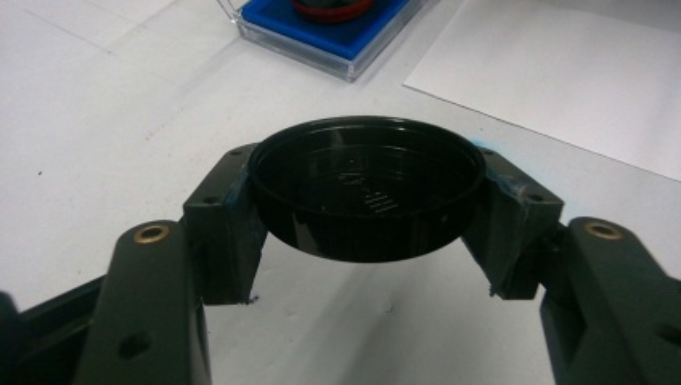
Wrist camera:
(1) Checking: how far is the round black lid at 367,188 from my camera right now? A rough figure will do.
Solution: That's 103 mm.
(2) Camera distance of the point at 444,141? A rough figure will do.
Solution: 101 mm or so.
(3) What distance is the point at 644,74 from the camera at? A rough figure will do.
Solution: The point at 644,74 sits about 181 mm away.
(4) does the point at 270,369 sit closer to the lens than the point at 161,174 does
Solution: Yes
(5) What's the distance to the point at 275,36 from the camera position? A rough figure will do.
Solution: About 204 mm from the camera.
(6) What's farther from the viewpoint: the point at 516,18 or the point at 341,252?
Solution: The point at 516,18, by depth.
